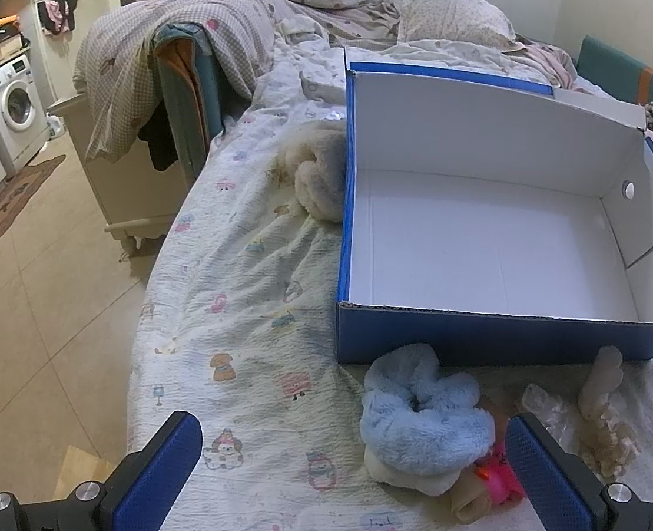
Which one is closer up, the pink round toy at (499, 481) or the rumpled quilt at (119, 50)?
I'd say the pink round toy.
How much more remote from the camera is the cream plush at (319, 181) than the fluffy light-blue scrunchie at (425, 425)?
0.188 metres farther.
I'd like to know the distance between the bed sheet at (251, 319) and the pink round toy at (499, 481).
0.230 metres
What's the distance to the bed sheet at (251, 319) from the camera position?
Looks like 0.304 metres.
